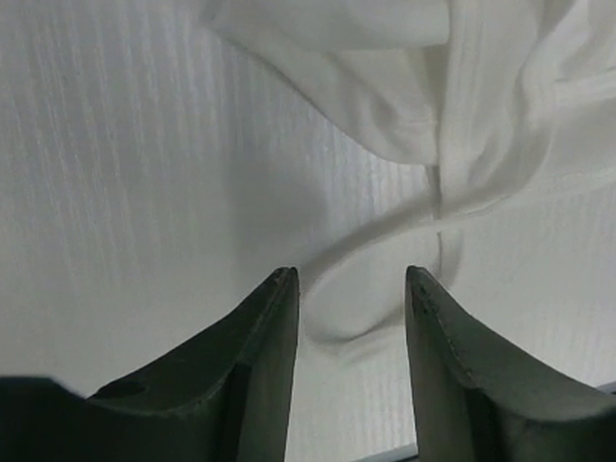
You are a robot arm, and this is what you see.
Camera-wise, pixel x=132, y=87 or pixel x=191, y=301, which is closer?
Comparing pixel x=132, y=87 with pixel x=191, y=301, the nearer to the camera is pixel x=132, y=87.
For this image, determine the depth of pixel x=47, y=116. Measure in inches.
Judging by eye, pixel x=47, y=116 is 5.6 inches from the camera.
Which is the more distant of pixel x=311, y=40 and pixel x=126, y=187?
Of pixel x=311, y=40 and pixel x=126, y=187, the one with the larger depth is pixel x=126, y=187.
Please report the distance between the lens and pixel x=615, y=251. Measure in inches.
In this image, the depth of pixel x=615, y=251 is roughly 8.3 inches.
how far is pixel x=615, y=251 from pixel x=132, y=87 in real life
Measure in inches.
Between pixel x=132, y=87 and pixel x=615, y=251, the distance is 7.1 inches.
